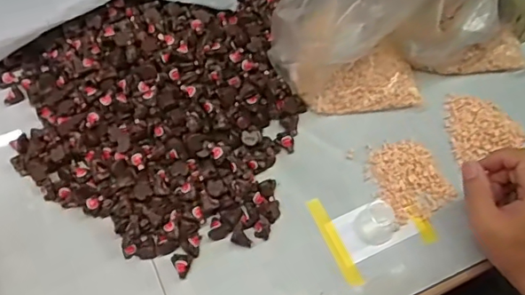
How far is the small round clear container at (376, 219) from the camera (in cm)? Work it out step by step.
Endpoints: (391, 208), (360, 239)
True size: about 4.3 cm
Apparent size = sqrt((391 - 360)^2 + (239 - 208)^2) = 44 px
Focal length: about 520 px
Depth = focal length * true size / apparent size = 520 * 4.3 / 44 = 50.8 cm
